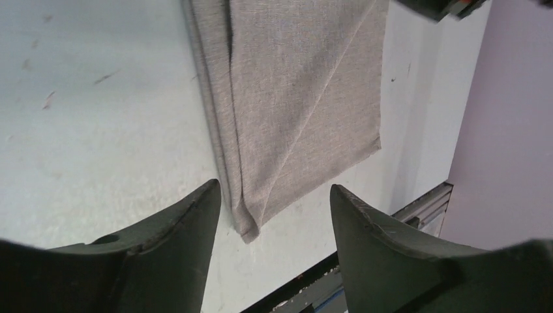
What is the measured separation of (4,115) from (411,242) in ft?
0.653

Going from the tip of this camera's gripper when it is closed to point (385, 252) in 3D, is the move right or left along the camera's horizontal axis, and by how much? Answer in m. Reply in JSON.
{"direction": "right", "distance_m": 0.030}

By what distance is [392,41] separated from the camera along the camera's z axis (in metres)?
0.372

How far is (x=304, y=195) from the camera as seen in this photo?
0.336 meters

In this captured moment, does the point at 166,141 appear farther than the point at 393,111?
No

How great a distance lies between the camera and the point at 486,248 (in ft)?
2.355

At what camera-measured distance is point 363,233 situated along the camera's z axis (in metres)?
0.092

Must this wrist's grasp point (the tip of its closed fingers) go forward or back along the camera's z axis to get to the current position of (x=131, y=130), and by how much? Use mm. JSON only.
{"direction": "forward", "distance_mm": 40}

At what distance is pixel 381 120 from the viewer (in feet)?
1.344

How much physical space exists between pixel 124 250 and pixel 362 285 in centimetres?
7.5

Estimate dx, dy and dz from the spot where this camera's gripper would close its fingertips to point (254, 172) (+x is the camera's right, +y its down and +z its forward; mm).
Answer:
(-20, -4, 111)

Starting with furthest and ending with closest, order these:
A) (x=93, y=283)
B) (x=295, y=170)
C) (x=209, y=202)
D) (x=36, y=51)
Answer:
(x=295, y=170), (x=36, y=51), (x=209, y=202), (x=93, y=283)

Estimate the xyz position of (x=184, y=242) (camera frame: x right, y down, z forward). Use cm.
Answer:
(-3.1, 2.8, 9.2)

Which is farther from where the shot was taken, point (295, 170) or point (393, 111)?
point (393, 111)

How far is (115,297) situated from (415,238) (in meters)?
0.075

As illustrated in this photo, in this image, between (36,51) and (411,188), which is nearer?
(36,51)

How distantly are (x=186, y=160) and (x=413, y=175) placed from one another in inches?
18.61

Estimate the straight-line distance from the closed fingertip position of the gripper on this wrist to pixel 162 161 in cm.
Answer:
10.6

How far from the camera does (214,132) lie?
228mm

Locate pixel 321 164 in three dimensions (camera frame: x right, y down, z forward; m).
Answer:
(0.053, 0.008, 0.336)

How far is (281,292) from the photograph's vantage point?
1.190 ft

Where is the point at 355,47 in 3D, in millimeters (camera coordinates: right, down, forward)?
(88, -126, 318)

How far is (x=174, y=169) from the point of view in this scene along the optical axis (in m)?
0.218

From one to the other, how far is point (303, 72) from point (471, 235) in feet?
2.410

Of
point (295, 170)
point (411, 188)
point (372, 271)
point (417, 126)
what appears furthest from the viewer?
point (411, 188)

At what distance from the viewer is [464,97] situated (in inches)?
24.47

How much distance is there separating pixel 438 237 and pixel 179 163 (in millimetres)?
822
